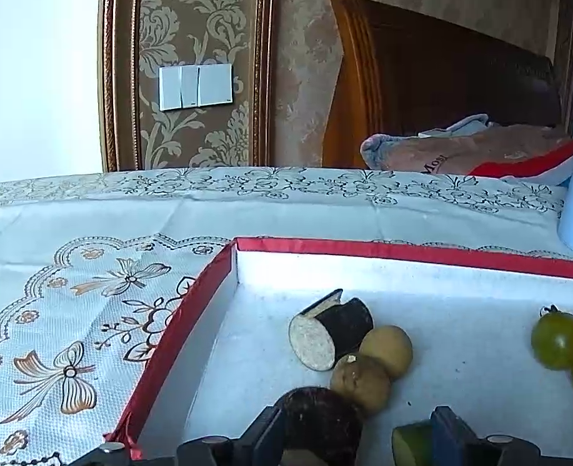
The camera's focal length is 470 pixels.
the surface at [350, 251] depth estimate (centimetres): 32
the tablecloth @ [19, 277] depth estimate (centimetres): 35
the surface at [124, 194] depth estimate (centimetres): 54
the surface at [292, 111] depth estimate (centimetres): 123
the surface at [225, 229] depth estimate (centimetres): 44
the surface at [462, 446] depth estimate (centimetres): 10
